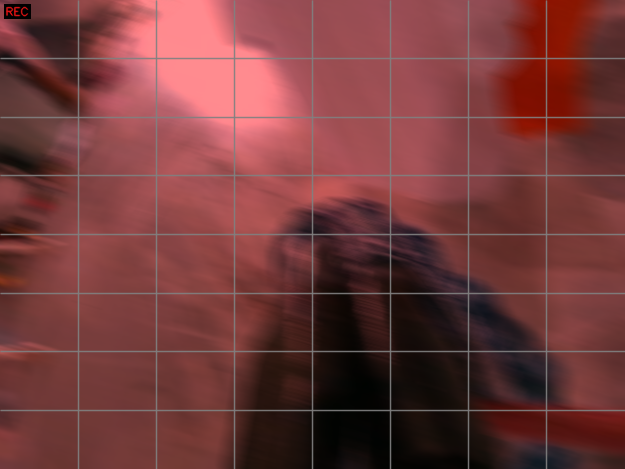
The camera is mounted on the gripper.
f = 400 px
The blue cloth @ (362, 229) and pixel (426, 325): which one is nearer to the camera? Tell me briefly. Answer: It looks like pixel (426, 325) is nearer.
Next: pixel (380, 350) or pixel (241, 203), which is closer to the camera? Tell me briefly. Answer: Pixel (380, 350), by the look of it.
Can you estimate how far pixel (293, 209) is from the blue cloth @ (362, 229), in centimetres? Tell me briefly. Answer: Around 100.4cm.
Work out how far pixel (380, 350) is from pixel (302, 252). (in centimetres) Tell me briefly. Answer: Approximately 3.1cm.
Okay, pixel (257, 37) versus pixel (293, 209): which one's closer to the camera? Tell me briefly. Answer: The closer one is pixel (257, 37).
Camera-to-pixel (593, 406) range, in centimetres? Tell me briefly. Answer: 61.9cm or so.
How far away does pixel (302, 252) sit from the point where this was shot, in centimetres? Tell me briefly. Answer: 8.4cm, roughly.
